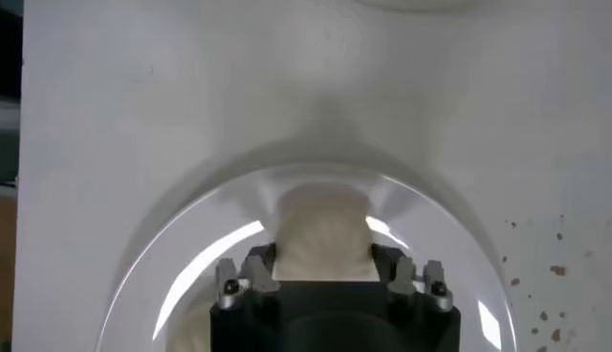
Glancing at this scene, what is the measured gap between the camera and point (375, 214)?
9.88 inches

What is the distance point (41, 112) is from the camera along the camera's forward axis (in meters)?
0.242

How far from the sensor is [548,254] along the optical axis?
0.271 meters

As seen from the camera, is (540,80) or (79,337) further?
(540,80)

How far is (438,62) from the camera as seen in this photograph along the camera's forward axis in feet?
0.871

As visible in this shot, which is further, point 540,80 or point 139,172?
point 540,80

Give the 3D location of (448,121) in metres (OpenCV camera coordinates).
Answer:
(0.117, -0.049, 0.266)

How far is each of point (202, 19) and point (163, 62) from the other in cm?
4.6

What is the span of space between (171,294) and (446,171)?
0.780ft

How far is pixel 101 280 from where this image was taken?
245 millimetres

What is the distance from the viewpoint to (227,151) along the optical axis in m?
0.252

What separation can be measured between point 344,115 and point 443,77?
90 millimetres

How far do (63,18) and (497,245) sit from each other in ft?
1.297

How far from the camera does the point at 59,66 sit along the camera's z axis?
0.243 meters

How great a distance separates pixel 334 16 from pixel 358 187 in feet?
0.463

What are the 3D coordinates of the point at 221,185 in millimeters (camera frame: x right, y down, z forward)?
(-64, 4, 230)

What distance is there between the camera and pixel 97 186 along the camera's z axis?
24.5 centimetres

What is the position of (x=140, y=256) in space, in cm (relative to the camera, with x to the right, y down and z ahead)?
(-12.0, 5.4, 22.2)

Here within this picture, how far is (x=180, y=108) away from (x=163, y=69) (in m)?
0.033

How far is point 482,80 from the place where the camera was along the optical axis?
0.268m

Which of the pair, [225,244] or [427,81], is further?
[427,81]
